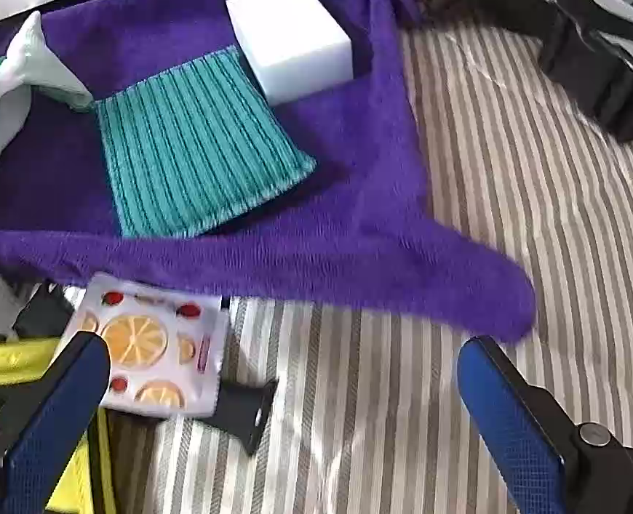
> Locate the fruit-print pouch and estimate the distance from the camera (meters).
[148, 344], 0.159 m
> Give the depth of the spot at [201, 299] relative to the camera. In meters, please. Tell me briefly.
Roughly 0.190 m.
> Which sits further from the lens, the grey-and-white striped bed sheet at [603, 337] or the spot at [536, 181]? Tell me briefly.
It would be the spot at [536, 181].
